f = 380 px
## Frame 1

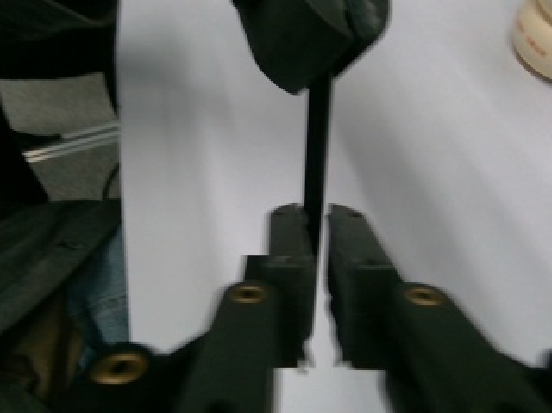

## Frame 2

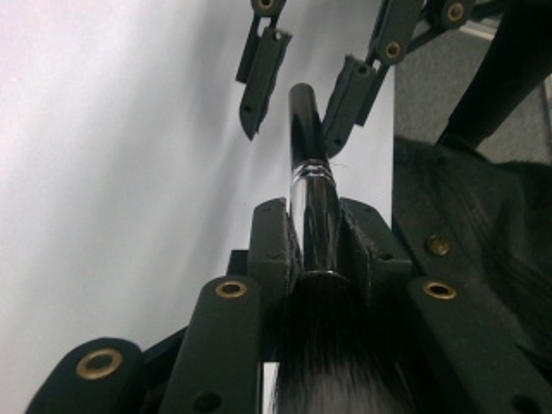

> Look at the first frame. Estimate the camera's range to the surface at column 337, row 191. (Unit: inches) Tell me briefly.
That's 8.7 inches.
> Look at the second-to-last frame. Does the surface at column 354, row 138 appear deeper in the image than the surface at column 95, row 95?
No.
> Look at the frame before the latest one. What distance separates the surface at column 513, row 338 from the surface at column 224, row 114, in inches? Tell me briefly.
Somewhere around 8.4 inches.
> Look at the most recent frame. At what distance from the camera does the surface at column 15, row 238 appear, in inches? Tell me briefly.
Depth: 6.7 inches.
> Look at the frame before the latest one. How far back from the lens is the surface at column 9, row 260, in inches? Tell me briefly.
Somewhere near 10.6 inches.
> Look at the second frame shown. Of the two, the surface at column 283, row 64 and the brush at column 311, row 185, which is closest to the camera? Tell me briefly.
Closer: the brush at column 311, row 185
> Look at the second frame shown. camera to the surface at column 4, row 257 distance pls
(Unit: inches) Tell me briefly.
Roughly 6.6 inches from the viewpoint.
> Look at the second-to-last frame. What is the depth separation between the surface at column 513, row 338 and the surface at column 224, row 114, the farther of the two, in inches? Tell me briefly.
Looks like 3.8 inches.
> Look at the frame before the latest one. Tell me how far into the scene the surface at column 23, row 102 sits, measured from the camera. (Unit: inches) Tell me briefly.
That's 40.9 inches.
